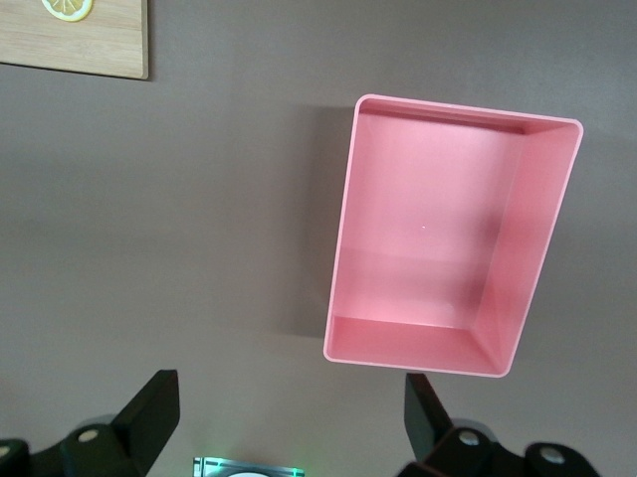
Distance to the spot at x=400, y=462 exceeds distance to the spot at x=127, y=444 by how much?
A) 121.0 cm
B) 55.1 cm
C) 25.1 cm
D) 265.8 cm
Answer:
B)
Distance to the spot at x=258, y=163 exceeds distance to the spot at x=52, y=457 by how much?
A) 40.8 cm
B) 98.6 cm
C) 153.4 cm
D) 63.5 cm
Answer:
A)
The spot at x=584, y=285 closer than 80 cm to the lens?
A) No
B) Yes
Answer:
B)
